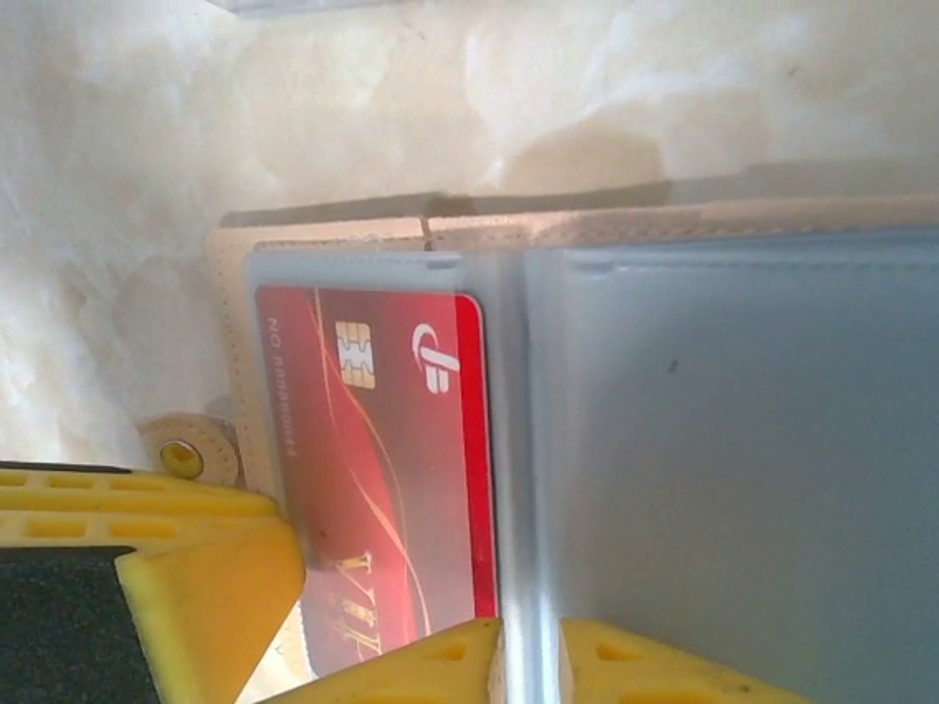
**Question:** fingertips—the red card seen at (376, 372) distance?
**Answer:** 0.051 m

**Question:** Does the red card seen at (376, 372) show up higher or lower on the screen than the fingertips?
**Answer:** higher

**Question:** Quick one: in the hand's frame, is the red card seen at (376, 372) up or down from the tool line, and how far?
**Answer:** up: 0.030 m

